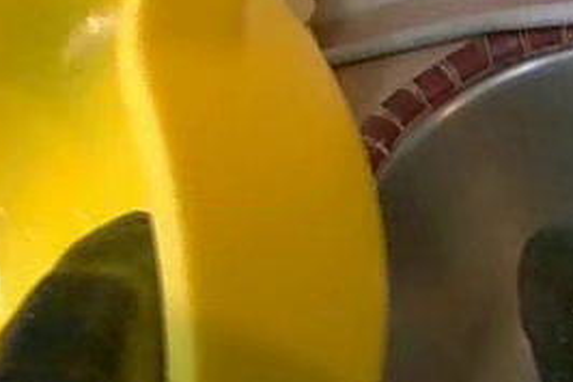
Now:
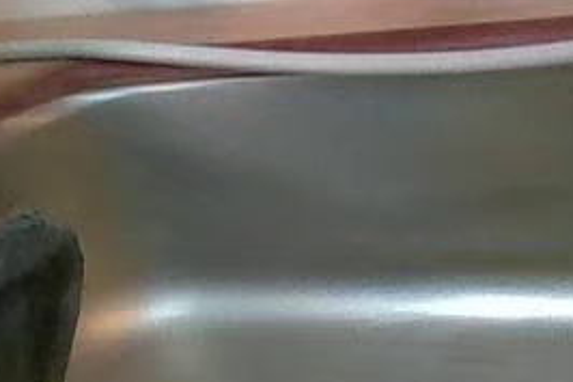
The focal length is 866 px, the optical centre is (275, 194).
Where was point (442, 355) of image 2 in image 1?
out of view
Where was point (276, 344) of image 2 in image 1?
out of view
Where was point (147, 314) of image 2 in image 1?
out of view
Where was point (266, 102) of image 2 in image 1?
out of view
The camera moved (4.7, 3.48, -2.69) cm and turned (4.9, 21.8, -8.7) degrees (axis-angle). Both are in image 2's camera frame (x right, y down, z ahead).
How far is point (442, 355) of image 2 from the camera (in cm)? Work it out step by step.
In image 1: out of view, so can't triangulate
Estimated depth ≈ 43.1 cm
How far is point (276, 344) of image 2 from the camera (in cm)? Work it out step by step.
In image 1: out of view, so can't triangulate
Estimated depth ≈ 46.1 cm
